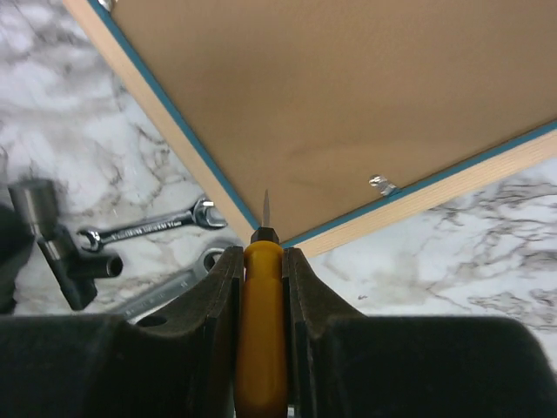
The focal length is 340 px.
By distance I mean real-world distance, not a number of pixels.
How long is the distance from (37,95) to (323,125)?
0.696ft

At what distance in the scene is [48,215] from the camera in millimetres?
282

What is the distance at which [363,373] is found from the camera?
36 mm

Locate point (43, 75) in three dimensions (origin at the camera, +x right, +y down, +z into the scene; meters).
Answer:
(-0.169, -0.097, 0.241)

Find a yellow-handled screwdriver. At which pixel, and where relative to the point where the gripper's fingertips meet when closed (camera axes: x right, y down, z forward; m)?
(261,331), offset (0.000, 0.016, -0.048)

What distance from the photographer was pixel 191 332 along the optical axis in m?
0.06

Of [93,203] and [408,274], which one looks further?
[93,203]

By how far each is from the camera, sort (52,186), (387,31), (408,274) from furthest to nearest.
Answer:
(52,186) > (408,274) > (387,31)

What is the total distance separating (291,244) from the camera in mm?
249

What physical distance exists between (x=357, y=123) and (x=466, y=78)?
62 mm

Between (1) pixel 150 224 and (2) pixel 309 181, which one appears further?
(1) pixel 150 224

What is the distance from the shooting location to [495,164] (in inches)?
7.57

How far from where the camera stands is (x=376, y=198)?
0.23m

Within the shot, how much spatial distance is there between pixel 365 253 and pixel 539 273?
0.12m

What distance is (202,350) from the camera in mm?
71

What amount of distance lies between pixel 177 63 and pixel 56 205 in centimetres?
17.4

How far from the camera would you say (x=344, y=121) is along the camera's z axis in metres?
0.21

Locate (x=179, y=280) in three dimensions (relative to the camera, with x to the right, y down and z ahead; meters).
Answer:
(-0.089, 0.062, 0.300)
